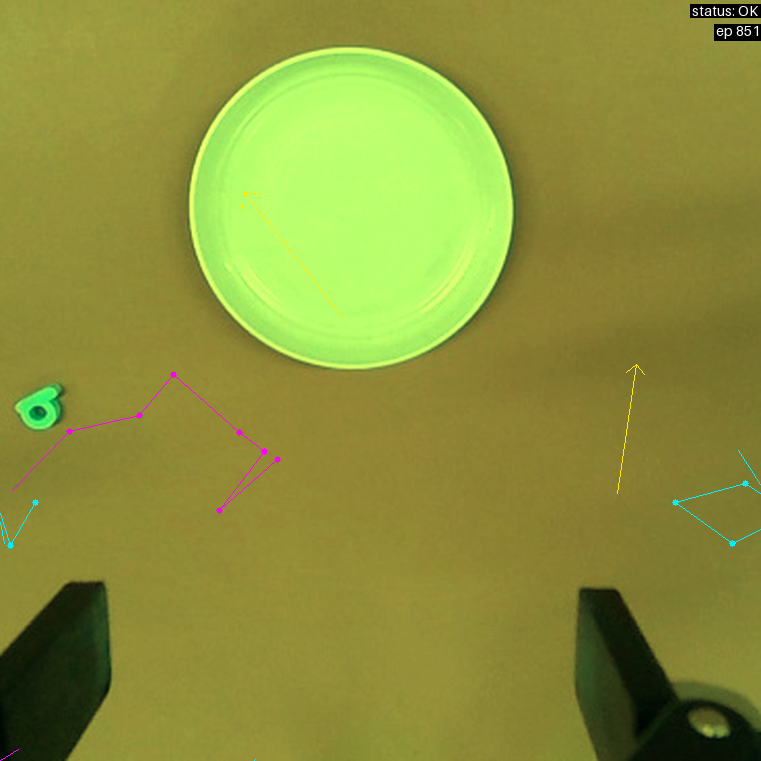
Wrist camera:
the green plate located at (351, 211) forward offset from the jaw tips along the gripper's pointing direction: 359 mm
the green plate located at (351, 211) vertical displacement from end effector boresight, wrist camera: Up 85 mm
